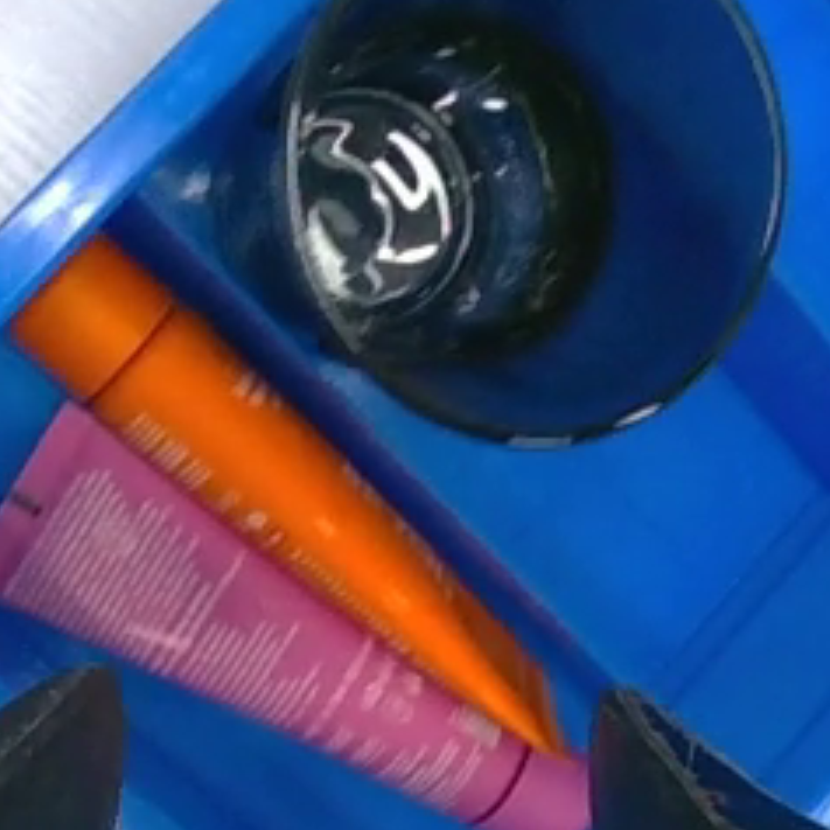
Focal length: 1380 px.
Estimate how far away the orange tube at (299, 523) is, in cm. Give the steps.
Actual size ≈ 2.4 cm
Opposite edges: (272, 554), (349, 468)
Size in the image = √((349 − 272)² + (554 − 468)²) = 115 px
Distance from the camera = focal length × actual size / size in the image = 1380 × 2.4 / 115 = 28.8 cm
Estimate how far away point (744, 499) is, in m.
0.354
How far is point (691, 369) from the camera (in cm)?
21.8
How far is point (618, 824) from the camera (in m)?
0.126
